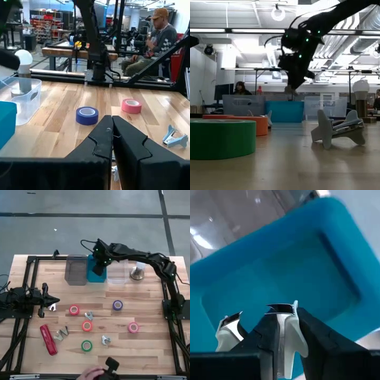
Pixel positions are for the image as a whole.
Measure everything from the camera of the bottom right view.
Check if point column 318, row 281 is closer to camera than point column 304, row 324.
1) Yes
2) No
2

Check if point column 358, row 204 is closer to camera than point column 256, row 357.
1) Yes
2) No
2

How distant is point column 335, row 323 from point column 318, row 281?
1) 5 centimeters
2) 3 centimeters
3) 1 centimeter
4) 2 centimeters
1

Quick one: depth of point column 286, row 276?
1) 21 centimeters
2) 44 centimeters
3) 90 centimeters
4) 10 centimeters
1

need distance point column 304, row 324 to point column 256, row 357
1) 2 centimeters
2) 5 centimeters
2

What distance separates point column 222, row 302 from point column 286, row 276?
1) 8 centimeters
2) 17 centimeters
1

Work out how far point column 335, row 323 is from the camera's viewpoint.
1) 20 centimeters
2) 34 centimeters
1

